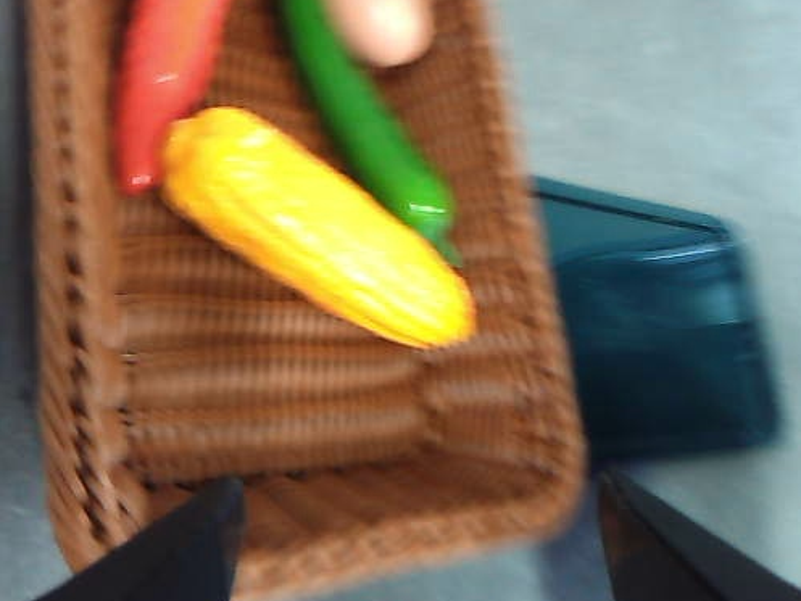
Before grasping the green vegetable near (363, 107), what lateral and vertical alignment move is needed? Left 2.7 cm and up 4.5 cm.
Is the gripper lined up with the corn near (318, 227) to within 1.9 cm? No.
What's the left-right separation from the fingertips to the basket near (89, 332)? Left 9.4 cm.
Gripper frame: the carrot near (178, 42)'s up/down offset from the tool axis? Up 7.1 cm.
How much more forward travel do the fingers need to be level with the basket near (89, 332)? 8.5 cm.
